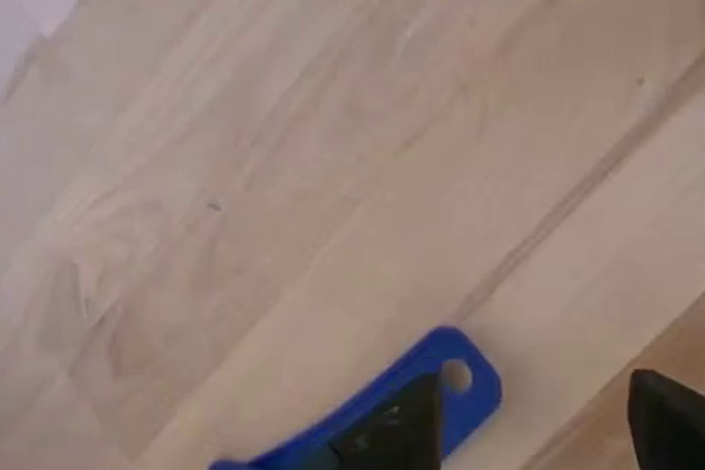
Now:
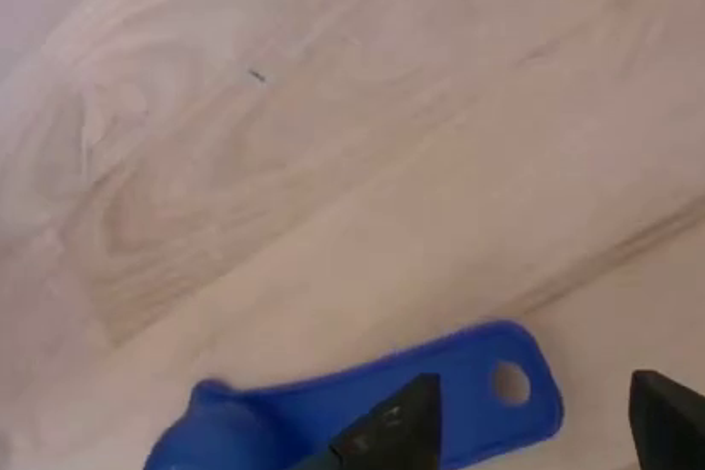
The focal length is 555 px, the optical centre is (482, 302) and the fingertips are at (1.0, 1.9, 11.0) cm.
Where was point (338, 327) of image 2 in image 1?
[319, 380]
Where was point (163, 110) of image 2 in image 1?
[143, 251]
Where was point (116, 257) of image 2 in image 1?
[122, 380]
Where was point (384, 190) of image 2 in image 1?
[330, 263]
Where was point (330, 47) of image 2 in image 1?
[266, 170]
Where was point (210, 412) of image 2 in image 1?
out of view
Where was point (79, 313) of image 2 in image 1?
[96, 438]
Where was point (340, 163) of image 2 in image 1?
[291, 253]
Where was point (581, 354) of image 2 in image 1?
[507, 341]
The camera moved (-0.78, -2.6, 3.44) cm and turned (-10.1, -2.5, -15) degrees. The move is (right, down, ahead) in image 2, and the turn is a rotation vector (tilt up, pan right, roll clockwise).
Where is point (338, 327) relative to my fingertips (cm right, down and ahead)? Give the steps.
Same point in image 1: (319, 380)
Lens distortion: small
Corrected for the turn = (319, 380) rotated by (10.1, 2.5, 15) degrees = (343, 241)
Disparity in y = 241 - 327 = -86 px
Pixels from centre = 241 - 302 = -61 px
Depth = (focal length · move down - pixels from centre · move ahead) / disparity = (555 · (-2.6) - (-61) · 3.44) / (-86) = (-1443 - (-209.84)) / (-86) = -1233.16 / (-86) = 14.3 cm
Right of the camera = (x - centre x) · depth / focal length = (338 - 482) · 14.3 / 555 = -3.7 cm
Down from the camera = (y - centre y) · depth / focal length = (327 - 302) · 14.3 / 555 = 0.6 cm
From the fingertips = (right, down, depth) - fingertips = (-3.7, 0.6, 14.3) - (1.0, 1.9, 11.0) = (-4.7, -1.3, 3.3) cm
Is that point where the fingertips would close? no
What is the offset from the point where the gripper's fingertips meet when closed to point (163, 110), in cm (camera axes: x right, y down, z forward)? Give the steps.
Same point in image 1: (143, 251)
Lens distortion: small
Corrected for the turn = (143, 251) rotated by (10.1, 2.5, 15) degrees = (198, 67)
Disparity in y = 67 - 110 = -43 px
Pixels from centre = 67 - 302 = -235 px
Depth = (focal length · move down - pixels from centre · move ahead) / disparity = (555 · (-2.6) - (-235) · 3.44) / (-43) = (-1443 - (-808.4)) / (-43) = -634.6 / (-43) = 14.8 cm
Right of the camera ≈ -8.7 cm
Down from the camera ≈ -5.1 cm
From the fingertips = (right, down, depth) - fingertips = (-8.7, -5.1, 14.8) - (1.0, 1.9, 11.0) = (-9.7, -7.0, 3.8) cm
Is that point where the fingertips would close? no
